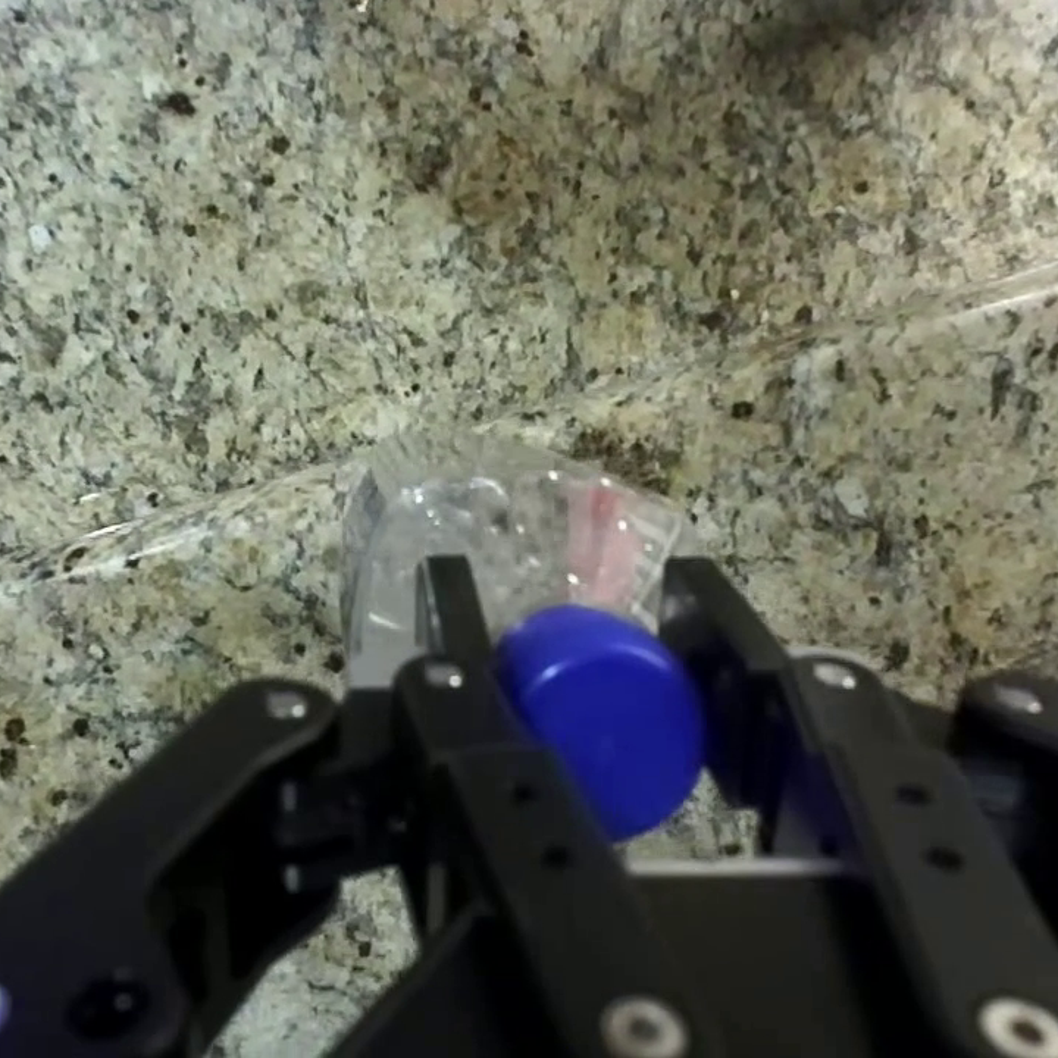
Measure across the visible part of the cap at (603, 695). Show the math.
True size ≈ 3.2 cm
Endpoints: (539, 610), (683, 800)
Size in the image = √((683 - 539)² + (800 - 610)²) = 238 px
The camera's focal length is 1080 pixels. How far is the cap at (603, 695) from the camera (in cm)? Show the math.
Depth = focal length × true size / size in the image = 1080 × 3.2 / 238 = 14.5 cm
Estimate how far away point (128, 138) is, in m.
0.427
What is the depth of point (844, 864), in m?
0.096
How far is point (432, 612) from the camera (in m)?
0.152
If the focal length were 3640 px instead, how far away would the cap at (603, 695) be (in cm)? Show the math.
Depth = focal length × true size / size in the image = 3640 × 3.2 / 238 = 48.9 cm
